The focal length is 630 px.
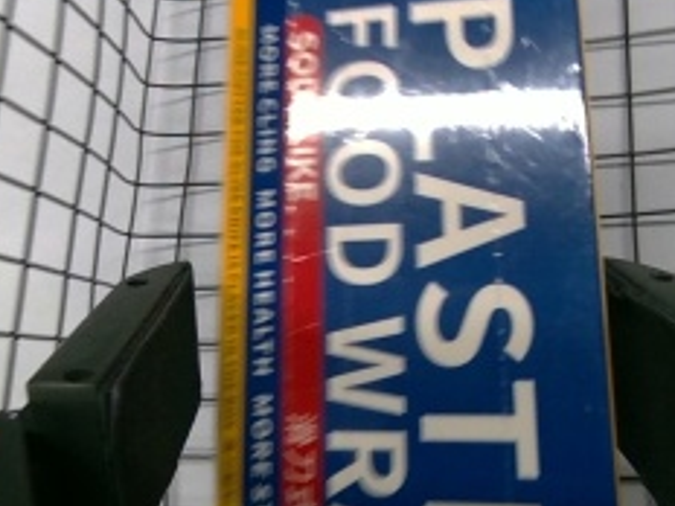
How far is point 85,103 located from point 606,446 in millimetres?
156

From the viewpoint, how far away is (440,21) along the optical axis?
0.284 feet

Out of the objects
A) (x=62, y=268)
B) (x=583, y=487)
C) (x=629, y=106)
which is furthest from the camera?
(x=62, y=268)

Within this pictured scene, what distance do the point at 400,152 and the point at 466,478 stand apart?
4.2 centimetres

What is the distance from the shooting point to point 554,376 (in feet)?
0.245

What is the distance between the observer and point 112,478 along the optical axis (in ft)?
0.212

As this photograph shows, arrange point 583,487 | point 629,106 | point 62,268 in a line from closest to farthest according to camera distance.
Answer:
point 583,487
point 629,106
point 62,268

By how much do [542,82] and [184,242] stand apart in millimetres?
101

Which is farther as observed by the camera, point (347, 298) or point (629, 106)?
point (629, 106)

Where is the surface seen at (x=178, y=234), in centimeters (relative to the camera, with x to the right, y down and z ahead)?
(-3.9, -0.5, 15.8)

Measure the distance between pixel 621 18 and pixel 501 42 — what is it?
7.5 centimetres

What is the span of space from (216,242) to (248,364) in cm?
7.6

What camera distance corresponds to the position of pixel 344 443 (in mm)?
78

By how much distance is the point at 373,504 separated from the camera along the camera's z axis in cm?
7.6

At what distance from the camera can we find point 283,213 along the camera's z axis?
0.086m

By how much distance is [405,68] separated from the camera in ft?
0.283

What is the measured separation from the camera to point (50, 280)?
165 millimetres

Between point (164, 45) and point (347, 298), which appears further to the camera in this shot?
point (164, 45)

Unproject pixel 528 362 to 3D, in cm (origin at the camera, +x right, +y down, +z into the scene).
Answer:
(2.3, 1.3, 7.5)

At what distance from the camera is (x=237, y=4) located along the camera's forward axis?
0.095 metres

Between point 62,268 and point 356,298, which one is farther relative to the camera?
point 62,268

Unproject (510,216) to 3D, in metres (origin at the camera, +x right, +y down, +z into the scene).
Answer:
(0.022, -0.005, 0.079)

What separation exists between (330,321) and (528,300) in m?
0.025
